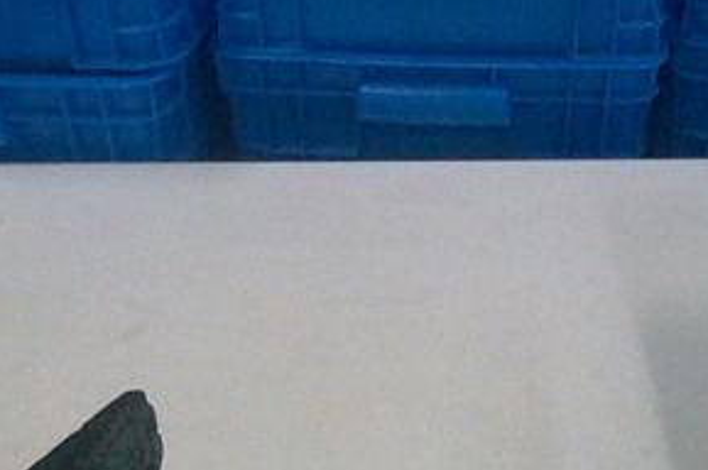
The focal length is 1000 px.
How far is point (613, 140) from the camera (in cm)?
70.8
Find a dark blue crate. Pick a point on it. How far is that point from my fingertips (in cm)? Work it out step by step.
Where the fingertips would meet: at (572, 404), depth ≈ 10.0 cm
Dark blue crate: at (297, 106), depth ≈ 69.6 cm
Forward = object depth − fingertip depth = 69.6 − 10.0 = 59.6 cm
Right of the fingertips ≈ -14.1 cm
Down from the fingertips ≈ -7.4 cm
Total distance = √(forward² + right² + down²) = √(59.6² + (-14.1)² + (-7.4)²) = 61.7 cm
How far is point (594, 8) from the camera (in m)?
0.657
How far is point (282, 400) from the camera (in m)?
0.458
